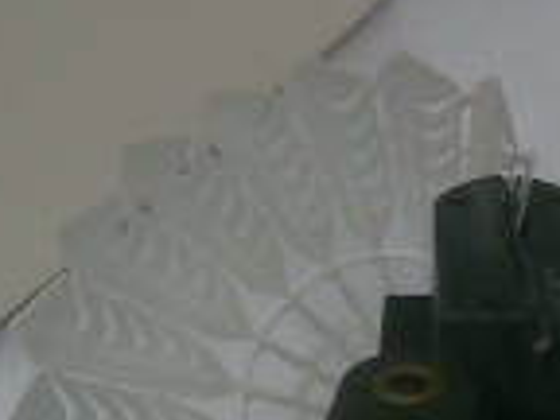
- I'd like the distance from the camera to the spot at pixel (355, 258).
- 17.4 centimetres or so.
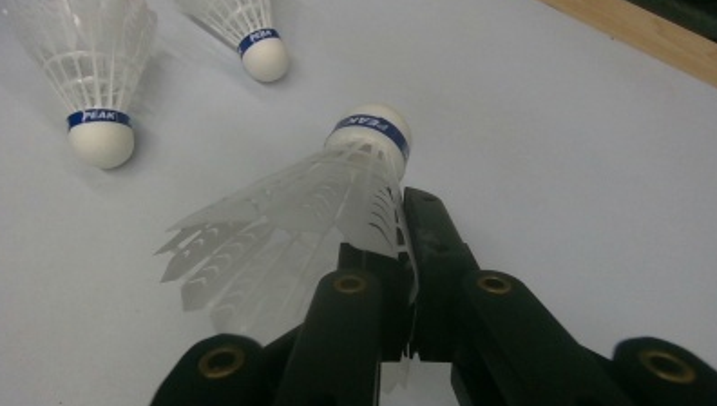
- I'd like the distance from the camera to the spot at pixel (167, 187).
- 19.3 centimetres or so.
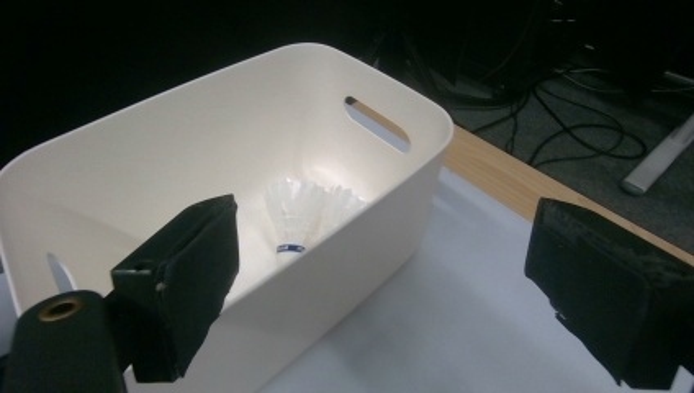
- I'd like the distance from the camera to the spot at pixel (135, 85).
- 105.3 centimetres or so.
